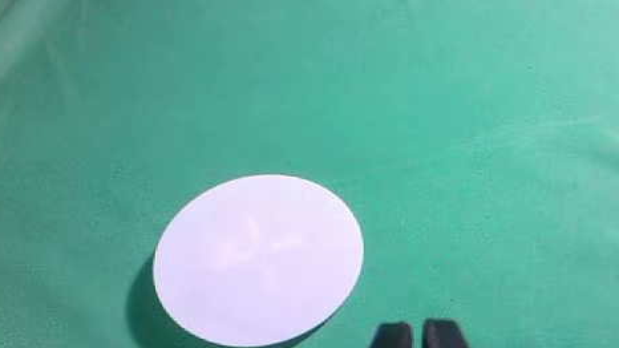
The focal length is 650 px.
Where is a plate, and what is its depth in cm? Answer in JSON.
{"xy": [258, 259], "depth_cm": 37.8}
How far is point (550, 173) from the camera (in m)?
0.404
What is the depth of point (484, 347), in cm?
33.5
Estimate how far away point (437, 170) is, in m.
0.416
